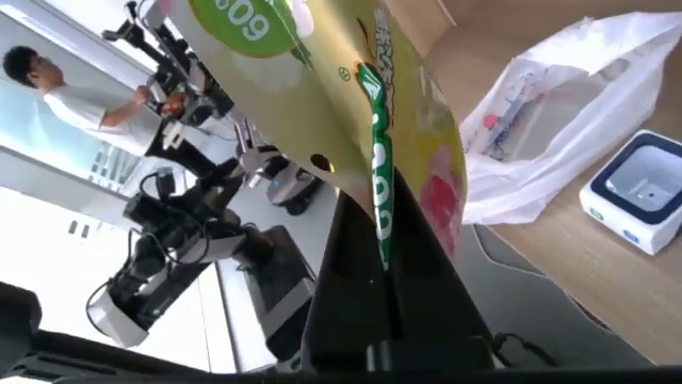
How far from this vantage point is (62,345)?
0.355 m

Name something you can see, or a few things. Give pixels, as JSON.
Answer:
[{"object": "pouch", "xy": [353, 117]}]
